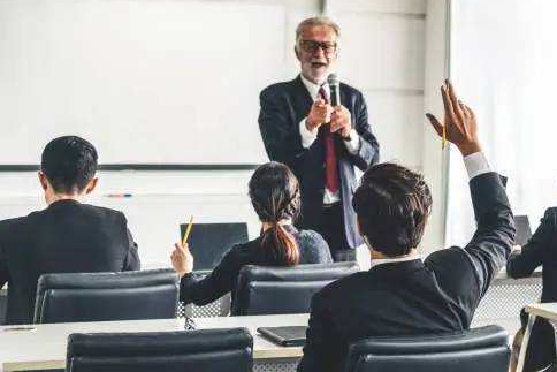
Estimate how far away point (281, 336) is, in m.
2.729
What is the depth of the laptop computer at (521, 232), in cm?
470.7
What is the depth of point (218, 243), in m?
4.195
